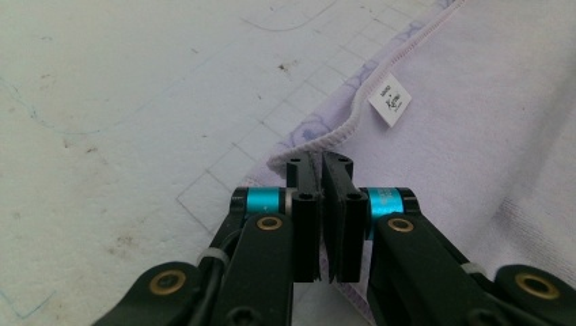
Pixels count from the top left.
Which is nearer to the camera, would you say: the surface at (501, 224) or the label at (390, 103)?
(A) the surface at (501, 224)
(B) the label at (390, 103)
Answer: A
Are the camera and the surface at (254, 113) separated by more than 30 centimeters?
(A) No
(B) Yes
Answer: A
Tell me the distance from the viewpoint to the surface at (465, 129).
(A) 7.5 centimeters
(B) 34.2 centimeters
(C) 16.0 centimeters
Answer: C
